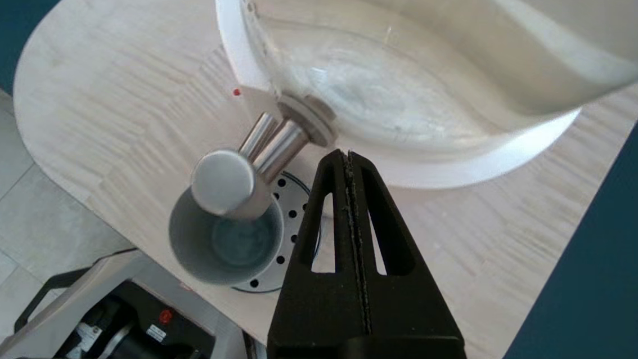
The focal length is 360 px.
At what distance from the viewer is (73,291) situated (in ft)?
2.745

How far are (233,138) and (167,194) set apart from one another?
96mm

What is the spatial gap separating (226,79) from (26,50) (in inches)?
9.15

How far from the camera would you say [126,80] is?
0.414 metres

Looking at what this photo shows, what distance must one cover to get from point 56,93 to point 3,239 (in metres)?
1.002

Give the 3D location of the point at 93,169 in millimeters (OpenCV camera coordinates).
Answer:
(-249, -11, 392)

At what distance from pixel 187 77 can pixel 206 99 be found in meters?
0.035

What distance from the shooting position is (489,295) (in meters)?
0.395

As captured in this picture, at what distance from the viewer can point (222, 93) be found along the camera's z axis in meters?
0.421

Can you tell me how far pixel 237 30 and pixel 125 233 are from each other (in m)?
0.303

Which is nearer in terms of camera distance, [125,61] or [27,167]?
[125,61]

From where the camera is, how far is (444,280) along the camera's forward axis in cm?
39.5

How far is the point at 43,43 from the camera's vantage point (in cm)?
41.2

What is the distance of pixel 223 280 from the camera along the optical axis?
23.9 cm

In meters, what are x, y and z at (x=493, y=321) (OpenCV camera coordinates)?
(0.186, 0.152, 0.390)

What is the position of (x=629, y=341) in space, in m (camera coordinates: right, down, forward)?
(0.357, 0.186, 0.422)

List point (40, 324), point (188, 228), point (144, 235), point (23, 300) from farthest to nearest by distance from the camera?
point (23, 300), point (40, 324), point (144, 235), point (188, 228)

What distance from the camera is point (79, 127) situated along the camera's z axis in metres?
0.399

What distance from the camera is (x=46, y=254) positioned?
3.548 feet

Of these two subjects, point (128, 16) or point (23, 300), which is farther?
point (23, 300)

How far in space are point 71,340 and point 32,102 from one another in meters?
0.705

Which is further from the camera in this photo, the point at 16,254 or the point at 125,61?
the point at 16,254

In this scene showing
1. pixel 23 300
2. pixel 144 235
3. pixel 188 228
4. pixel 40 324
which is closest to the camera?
pixel 188 228
